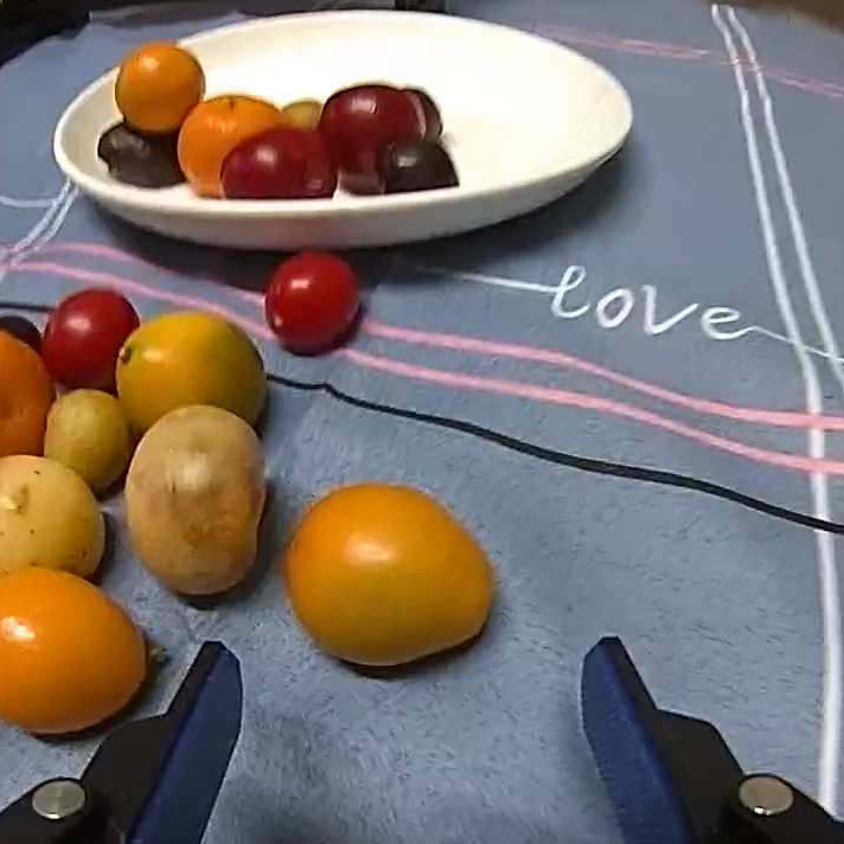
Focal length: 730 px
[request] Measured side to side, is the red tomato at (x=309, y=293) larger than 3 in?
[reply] No
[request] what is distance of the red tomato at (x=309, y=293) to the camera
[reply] 8.3 in
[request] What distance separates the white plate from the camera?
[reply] 12.5 in
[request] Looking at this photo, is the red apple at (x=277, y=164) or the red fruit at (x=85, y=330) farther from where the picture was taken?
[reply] The red apple
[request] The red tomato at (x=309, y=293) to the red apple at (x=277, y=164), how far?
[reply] 2.2 in
